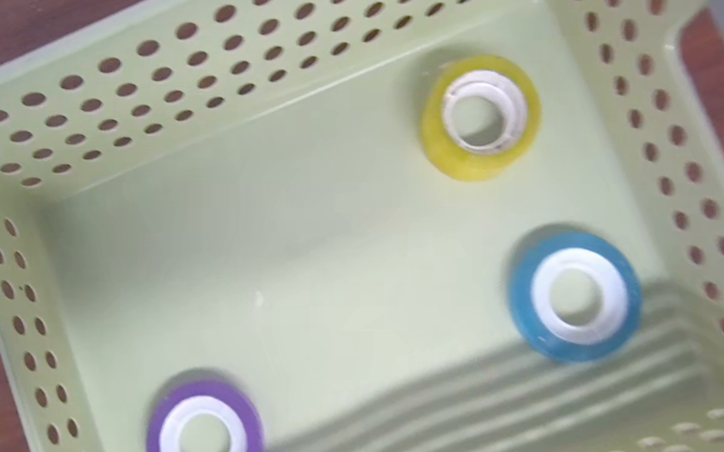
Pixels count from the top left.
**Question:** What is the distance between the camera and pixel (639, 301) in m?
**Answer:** 0.252m

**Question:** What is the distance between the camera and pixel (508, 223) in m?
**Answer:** 0.258m

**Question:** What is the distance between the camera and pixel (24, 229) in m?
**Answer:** 0.222m

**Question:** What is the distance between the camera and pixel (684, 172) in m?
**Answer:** 0.240m

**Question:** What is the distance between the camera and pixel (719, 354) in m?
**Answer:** 0.245m

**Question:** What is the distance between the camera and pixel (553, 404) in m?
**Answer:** 0.244m

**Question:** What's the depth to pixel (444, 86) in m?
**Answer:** 0.251m

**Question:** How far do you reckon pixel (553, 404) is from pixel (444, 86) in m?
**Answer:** 0.144m

